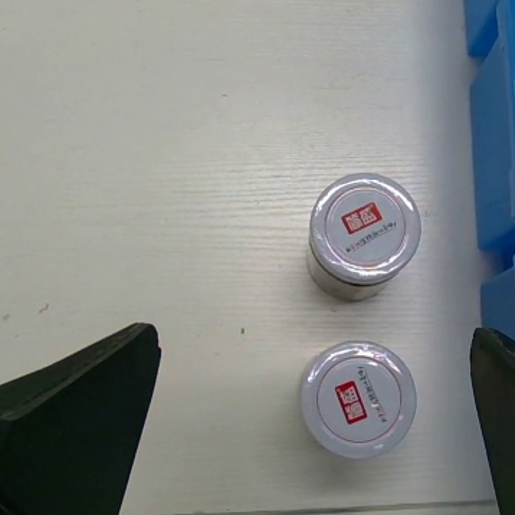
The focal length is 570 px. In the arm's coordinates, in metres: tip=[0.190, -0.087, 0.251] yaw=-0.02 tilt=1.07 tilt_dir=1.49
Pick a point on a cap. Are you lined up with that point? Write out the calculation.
Cap: pixel (357, 389)
Going straight down, the gripper lands at: (290, 365)
Gap right in the image ≈ 0.032 m
Gap up in the image ≈ -0.014 m
Image right, in the arm's axes = (cos(yaw), sin(yaw)) = (cos(-0.02), sin(-0.02)) = (1.000, -0.020)
Image up, in the arm's axes = (-sin(yaw), cos(yaw)) = (0.020, 1.000)
Move = gap right · image right + gap up · image up = 0.032 · (1.000, -0.020) + (-0.014) · (0.020, 1.000) = (0.032, -0.015) m
Goal = tip + move = (0.190, -0.087) + (0.032, -0.015) = (0.222, -0.102) m
Length of the move = √(0.032² + (-0.015)²) = 0.035 m
Lined up (within 0.02 m)? 0.035 ≥ 0.02, so no
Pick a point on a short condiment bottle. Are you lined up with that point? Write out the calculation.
Short condiment bottle: pixel (366, 226)
Going straight down, the gripper lands at: (290, 365)
Gap right in the image ≈ 0.038 m
Gap up in the image ≈ 0.073 m
Image right, in the arm's axes = (cos(yaw), sin(yaw)) = (cos(-0.02), sin(-0.02)) = (1.000, -0.020)
Image up, in the arm's axes = (-sin(yaw), cos(yaw)) = (0.020, 1.000)
Move = gap right · image right + gap up · image up = 0.038 · (1.000, -0.020) + 0.073 · (0.020, 1.000) = (0.039, 0.072) m
Goal = tip + move = (0.190, -0.087) + (0.039, 0.072) = (0.229, -0.015) m
Length of the move = √(0.039² + 0.072²) = 0.082 m
Lined up (within 0.02 m)? 0.082 ≥ 0.02, so no
